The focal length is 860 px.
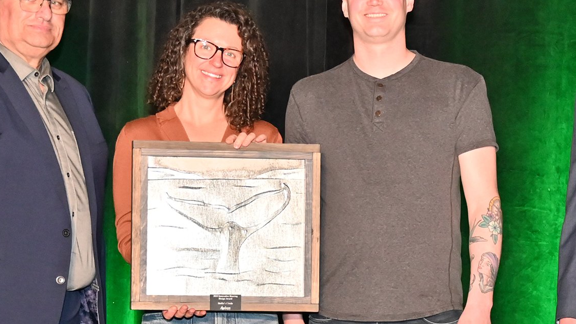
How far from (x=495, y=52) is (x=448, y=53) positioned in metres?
0.21

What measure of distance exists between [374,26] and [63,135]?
3.26 ft

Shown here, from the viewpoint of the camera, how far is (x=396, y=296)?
244cm

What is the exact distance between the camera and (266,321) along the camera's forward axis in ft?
8.29

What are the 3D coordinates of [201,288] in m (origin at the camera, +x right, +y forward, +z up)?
(-0.24, 2.42, -0.35)

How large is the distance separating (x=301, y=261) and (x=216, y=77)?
63 cm

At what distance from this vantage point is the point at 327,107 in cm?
261

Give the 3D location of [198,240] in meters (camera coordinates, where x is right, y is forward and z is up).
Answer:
(-0.25, 2.46, -0.22)

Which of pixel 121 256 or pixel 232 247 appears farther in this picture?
pixel 121 256

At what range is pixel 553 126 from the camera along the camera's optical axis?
3.71 m

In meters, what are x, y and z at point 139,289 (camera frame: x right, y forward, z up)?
(-0.41, 2.42, -0.35)

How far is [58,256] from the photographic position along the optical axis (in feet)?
8.14

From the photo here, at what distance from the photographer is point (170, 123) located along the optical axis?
8.70 feet

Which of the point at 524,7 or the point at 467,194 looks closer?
the point at 467,194

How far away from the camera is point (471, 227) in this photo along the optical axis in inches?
98.1

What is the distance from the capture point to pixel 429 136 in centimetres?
251

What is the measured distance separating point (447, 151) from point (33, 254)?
1.22 m

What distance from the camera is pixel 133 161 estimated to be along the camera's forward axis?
2428 mm

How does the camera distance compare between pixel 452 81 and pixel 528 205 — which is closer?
pixel 452 81

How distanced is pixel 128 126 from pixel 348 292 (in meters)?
0.84

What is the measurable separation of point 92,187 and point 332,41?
4.73 feet
